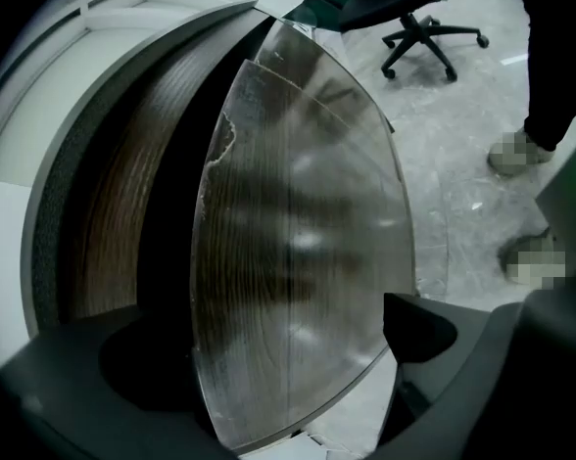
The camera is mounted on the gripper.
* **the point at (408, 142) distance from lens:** 0.503m
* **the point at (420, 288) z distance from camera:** 0.427m
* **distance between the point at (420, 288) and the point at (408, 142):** 0.644m
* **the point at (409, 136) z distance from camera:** 0.492m
